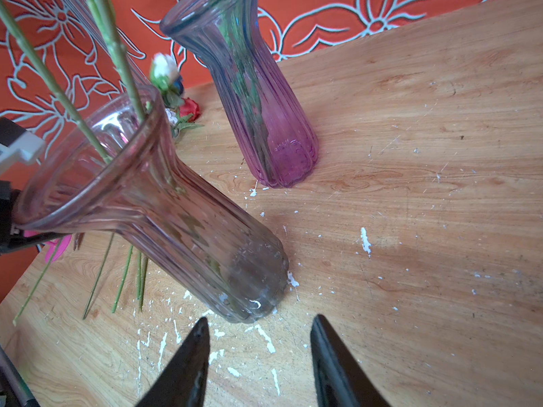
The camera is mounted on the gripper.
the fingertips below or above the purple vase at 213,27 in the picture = below
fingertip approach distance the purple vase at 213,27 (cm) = 16.1
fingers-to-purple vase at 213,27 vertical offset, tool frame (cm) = up: 12.1
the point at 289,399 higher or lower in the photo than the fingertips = lower
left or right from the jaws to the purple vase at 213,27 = left
